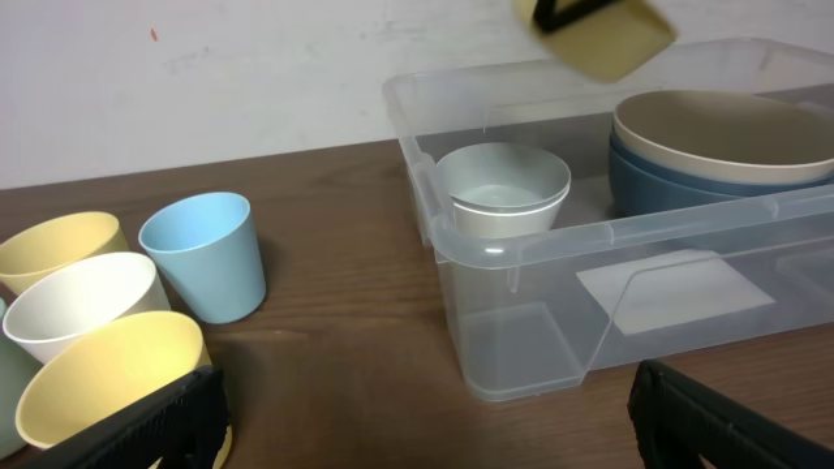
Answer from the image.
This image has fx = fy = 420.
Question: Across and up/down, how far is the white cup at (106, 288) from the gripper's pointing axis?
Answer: 212 mm left, 85 mm down.

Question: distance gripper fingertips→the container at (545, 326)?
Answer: About 147 mm.

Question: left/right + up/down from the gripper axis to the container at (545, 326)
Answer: 67 mm right, 70 mm down.

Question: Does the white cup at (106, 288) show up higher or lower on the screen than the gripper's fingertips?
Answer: Higher.

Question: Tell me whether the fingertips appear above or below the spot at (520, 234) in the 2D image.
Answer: Below.

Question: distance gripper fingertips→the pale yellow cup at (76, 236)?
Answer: About 348 mm.

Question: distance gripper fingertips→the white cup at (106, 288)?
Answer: About 283 mm.

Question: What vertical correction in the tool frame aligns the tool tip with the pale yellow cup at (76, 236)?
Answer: 70 mm down.

